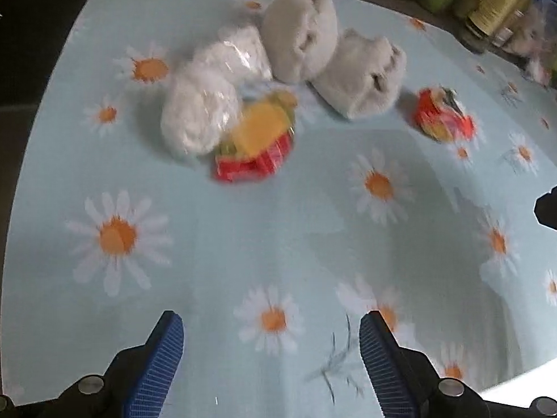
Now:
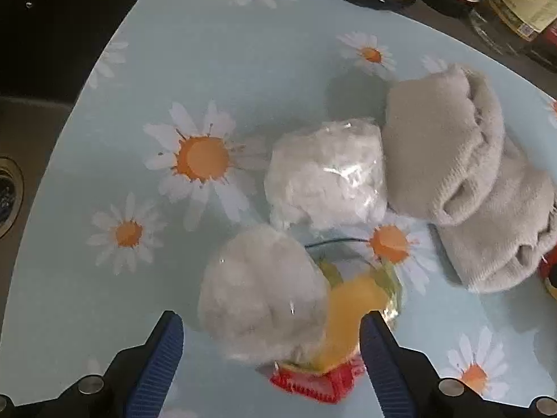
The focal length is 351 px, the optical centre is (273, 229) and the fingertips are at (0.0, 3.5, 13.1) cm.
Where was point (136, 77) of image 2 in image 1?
[99, 37]
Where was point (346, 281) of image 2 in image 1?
[252, 105]
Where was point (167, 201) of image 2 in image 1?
[131, 93]
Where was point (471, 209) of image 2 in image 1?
[325, 55]
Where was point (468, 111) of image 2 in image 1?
out of view
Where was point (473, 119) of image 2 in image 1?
[309, 4]
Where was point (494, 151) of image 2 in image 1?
[326, 15]
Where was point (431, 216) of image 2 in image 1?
[296, 58]
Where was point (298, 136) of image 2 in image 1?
[208, 41]
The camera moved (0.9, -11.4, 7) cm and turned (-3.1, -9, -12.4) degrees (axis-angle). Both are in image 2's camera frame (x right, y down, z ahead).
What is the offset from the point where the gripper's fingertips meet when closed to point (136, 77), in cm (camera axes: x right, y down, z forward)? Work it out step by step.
In image 1: (99, 37)
Lens distortion: too large to triangulate
Depth ≈ 17.5 cm
Right of the camera ≈ -7.8 cm
Down from the camera ≈ -8.6 cm
From the fingertips = (right, down, depth) − fingertips = (-7.8, -8.6, 17.5) − (0.0, 3.5, 13.1) = (-7.8, -12.1, 4.4) cm
Between the fingers? no
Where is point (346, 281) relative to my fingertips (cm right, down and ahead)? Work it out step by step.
In image 1: (252, 105)
Lens distortion: small
With the camera's turn undone = (252, 105) rotated by (3.1, 9, 12.4) degrees = (337, 86)
Parallax in y = 86 − 281 = -195 px
Pixels from centre = 86 − 229 = -143 px
Depth = (focal length × move down − pixels from centre × move ahead) ÷ parallax = (351 × (-11.4) − (-143) × 7) ÷ (-195) = (-4001.4 − (-1001)) ÷ (-195) = -3000.4 ÷ (-195) = 15.4 cm
Right of the camera = (x − centre x) × depth ÷ focal length = (346 − 273) × 15.4 ÷ 351 = 3.2 cm
Down from the camera = (y − centre y) × depth ÷ focal length = (281 − 229) × 15.4 ÷ 351 = 2.3 cm
From the fingertips = (right, down, depth) − fingertips = (3.2, 2.3, 15.4) − (0.0, 3.5, 13.1) = (3.2, -1.2, 2.3) cm
Between the fingers? no
